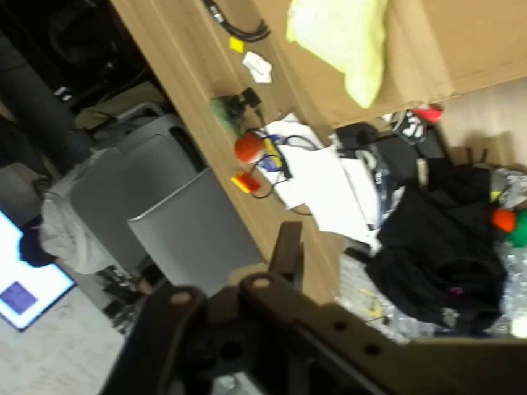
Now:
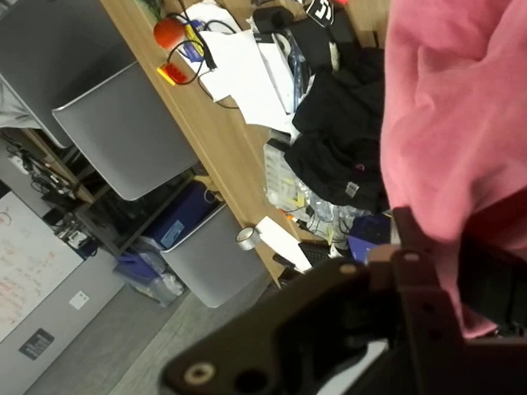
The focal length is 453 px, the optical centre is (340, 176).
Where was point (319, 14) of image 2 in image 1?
[407, 132]
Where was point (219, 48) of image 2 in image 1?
[298, 161]
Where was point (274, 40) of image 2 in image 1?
[359, 156]
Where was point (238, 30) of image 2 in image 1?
[320, 146]
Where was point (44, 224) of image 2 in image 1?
[104, 316]
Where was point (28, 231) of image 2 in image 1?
[88, 324]
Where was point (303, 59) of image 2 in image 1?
[387, 172]
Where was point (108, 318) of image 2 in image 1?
out of view
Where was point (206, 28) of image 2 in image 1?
[285, 142]
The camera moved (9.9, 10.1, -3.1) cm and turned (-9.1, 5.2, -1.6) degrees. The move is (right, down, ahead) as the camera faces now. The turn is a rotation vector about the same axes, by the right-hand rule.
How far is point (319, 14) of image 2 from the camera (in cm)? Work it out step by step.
In image 1: (407, 132)
Lens distortion: small
Without the rotation = (407, 132) rotated by (9.1, -5.2, 1.6) degrees = (369, 60)
Shift in x = 369 - 319 = 50 px
Pixels from centre = 369 - 340 = 29 px
Depth = (focal length * move right - pixels from centre * move ahead) / shift = (453 * 9.9 - 29 * (-3.1)) / 50 = (4484.7 - (-89.9)) / 50 = 4574.6 / 50 = 91.5 cm
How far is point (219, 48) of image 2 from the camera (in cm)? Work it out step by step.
In image 1: (298, 161)
Lens distortion: small
Without the rotation = (298, 161) rotated by (9.1, -5.2, 1.6) degrees = (256, 85)
Shift in x = 256 - 219 = 37 px
Pixels from centre = 256 - 340 = -84 px
Depth = (focal length * move right - pixels from centre * move ahead) / shift = (453 * 9.9 - (-84) * (-3.1)) / 37 = (4484.7 - 260.4) / 37 = 4224.3 / 37 = 114.2 cm
